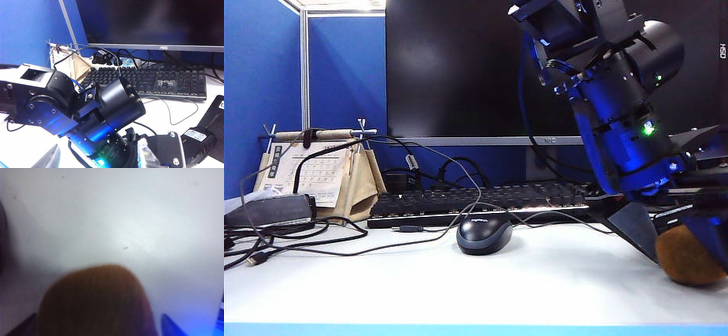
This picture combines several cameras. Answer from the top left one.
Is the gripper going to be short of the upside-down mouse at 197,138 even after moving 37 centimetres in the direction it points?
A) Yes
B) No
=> B)
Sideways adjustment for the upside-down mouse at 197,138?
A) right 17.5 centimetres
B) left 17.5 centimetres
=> A)
